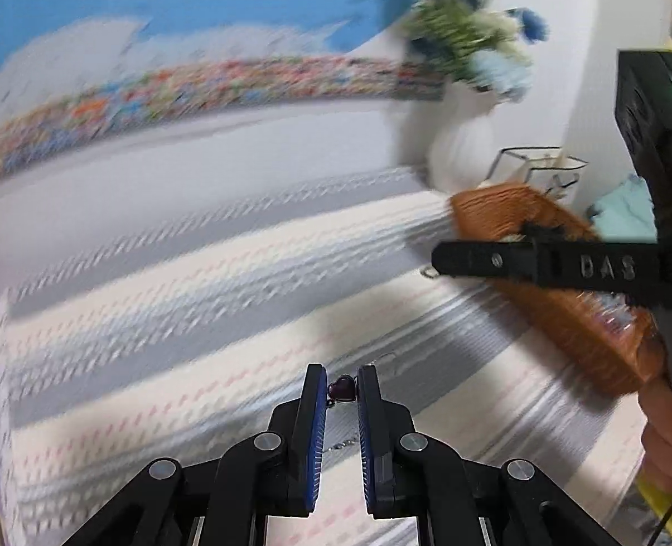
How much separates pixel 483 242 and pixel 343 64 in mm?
338

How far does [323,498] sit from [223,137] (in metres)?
0.359

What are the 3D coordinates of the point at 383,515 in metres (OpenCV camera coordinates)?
(0.011, 0.057, 0.066)

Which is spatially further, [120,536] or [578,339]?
[578,339]

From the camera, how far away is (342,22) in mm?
329

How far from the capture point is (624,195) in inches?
25.84

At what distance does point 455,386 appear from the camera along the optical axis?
25.2 cm

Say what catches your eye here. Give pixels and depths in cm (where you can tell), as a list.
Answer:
- wire-framed clear box [539,165]
- basket [508,209]: 40.8 cm
- thin chain [344,443]
- striped woven mat [196,304]: 29.5 cm
- dark red heart pendant [342,388]: 12.4 cm

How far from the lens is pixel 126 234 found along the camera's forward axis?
347 mm

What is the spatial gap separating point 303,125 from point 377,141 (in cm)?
12.8

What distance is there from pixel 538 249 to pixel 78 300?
14.51 inches

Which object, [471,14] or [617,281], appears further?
[471,14]

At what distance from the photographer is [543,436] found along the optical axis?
215 millimetres

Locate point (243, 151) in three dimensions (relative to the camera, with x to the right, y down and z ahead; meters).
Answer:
(-0.108, -0.143, 0.376)

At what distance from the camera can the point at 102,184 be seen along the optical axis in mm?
299

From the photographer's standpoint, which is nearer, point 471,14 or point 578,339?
point 578,339

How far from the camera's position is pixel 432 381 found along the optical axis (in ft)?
0.837

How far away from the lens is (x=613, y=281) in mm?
78
